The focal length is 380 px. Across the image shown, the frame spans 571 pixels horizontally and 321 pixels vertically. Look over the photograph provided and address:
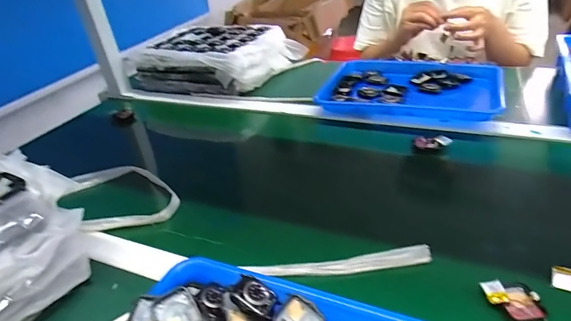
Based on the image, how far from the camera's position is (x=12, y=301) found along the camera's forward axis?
0.381 metres

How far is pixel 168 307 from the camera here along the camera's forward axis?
0.347 metres

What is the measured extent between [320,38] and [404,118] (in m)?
1.291

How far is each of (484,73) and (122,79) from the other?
78.8cm

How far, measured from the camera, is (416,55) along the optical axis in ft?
2.830

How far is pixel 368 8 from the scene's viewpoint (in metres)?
1.008

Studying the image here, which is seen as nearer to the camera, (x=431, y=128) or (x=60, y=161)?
(x=431, y=128)

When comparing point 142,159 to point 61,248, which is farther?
point 142,159

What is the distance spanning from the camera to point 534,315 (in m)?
0.351

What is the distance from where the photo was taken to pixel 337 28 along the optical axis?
208.7 cm

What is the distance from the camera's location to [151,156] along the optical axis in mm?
1008

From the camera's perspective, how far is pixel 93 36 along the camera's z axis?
2.796 ft

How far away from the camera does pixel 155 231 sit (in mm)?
525

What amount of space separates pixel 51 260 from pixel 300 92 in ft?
2.332

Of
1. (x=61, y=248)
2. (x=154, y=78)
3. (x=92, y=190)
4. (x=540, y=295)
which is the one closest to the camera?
(x=540, y=295)

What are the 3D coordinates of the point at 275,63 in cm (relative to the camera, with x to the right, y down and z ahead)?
(-2.5, -23.4, 92.0)

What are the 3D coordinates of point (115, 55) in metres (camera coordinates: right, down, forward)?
(-0.387, -0.241, 0.868)

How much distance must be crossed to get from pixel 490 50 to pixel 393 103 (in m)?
0.325

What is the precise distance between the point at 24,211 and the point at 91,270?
0.338ft

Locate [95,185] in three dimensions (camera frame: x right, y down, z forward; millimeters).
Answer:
(-311, 40, 623)

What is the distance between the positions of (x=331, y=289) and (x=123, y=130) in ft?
2.453

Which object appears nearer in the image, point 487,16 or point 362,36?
point 487,16

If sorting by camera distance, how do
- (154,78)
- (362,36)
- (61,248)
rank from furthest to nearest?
(362,36) > (154,78) > (61,248)
